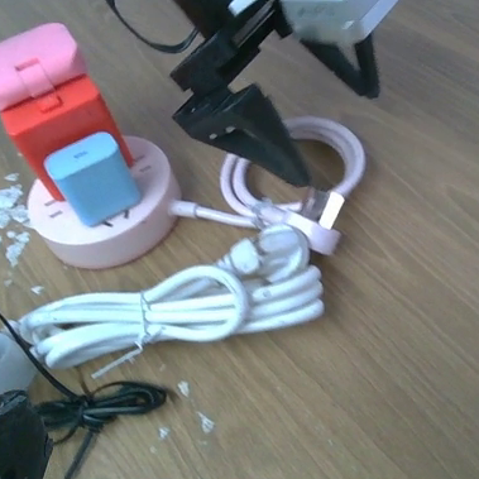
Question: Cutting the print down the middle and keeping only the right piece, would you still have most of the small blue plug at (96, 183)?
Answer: No

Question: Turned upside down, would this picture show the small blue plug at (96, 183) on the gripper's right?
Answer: Yes

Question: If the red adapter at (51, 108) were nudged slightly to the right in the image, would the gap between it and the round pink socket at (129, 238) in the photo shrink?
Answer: Yes

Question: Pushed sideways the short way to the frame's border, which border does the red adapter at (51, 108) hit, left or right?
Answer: Left

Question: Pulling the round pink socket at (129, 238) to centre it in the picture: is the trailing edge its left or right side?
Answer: Left

